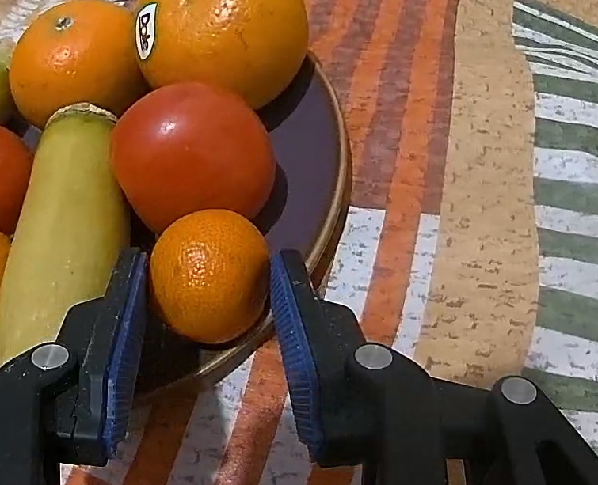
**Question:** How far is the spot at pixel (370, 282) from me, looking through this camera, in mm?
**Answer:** 147mm

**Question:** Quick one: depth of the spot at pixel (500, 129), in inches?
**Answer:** 6.7in

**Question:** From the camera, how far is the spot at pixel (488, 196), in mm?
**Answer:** 159mm

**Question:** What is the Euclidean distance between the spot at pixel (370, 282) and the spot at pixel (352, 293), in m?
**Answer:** 0.006m

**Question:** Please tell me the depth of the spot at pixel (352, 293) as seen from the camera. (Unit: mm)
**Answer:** 146mm

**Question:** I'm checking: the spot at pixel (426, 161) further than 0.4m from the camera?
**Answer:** No

